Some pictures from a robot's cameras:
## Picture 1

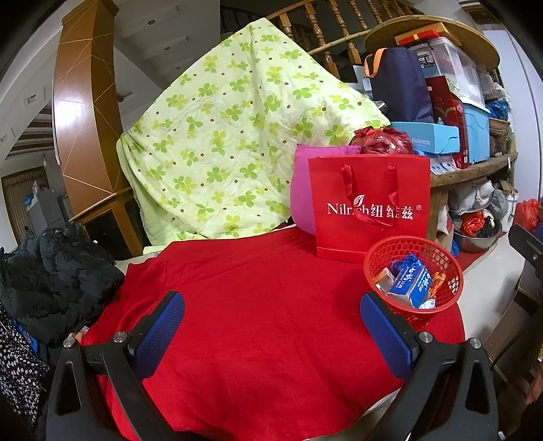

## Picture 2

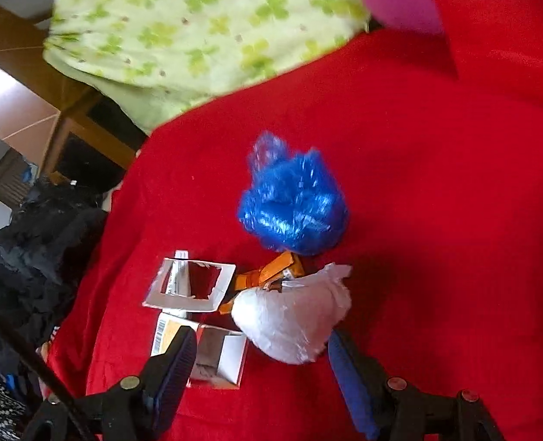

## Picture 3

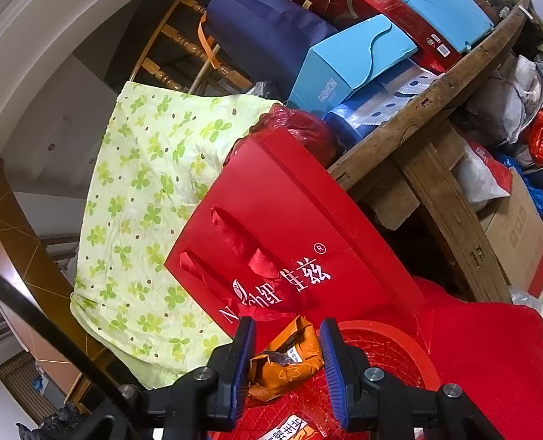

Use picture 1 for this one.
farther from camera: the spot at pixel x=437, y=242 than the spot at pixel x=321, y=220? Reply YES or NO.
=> YES.
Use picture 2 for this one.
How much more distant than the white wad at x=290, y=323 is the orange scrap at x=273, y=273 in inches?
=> 2.4
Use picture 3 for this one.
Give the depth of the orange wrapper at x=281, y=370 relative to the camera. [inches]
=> 3.8
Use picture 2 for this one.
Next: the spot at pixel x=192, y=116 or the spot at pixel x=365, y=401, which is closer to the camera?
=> spot at pixel x=365, y=401
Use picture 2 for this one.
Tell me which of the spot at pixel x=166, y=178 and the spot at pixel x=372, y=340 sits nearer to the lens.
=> spot at pixel x=372, y=340
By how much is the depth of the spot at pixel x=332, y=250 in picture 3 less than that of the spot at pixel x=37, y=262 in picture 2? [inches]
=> 7.6
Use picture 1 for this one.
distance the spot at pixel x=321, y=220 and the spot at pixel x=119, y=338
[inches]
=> 24.1
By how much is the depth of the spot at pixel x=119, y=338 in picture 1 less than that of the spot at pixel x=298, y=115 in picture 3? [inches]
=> 13.6
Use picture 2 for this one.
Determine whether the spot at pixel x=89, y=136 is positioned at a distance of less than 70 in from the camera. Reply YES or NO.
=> YES.
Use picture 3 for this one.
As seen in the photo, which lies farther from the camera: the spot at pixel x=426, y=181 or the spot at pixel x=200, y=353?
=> spot at pixel x=200, y=353
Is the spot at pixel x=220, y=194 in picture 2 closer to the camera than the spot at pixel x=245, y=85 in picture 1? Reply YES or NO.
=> YES.
